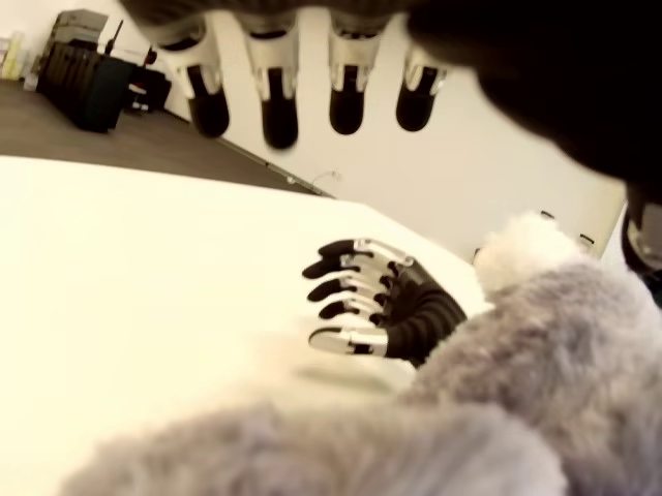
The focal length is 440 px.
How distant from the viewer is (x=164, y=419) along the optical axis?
204mm

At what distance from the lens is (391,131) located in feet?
11.094

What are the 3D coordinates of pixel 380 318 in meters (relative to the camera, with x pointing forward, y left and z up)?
(0.325, -0.039, -0.052)

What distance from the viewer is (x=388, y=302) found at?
316 millimetres

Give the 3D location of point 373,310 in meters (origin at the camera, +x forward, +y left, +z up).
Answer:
(0.330, -0.034, -0.046)

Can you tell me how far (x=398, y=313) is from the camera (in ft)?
0.988

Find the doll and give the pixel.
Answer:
(487, 412)

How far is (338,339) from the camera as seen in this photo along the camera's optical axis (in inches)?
10.11

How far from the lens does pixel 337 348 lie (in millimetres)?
258

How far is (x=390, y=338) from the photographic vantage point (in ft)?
0.853

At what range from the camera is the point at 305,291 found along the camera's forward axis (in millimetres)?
437
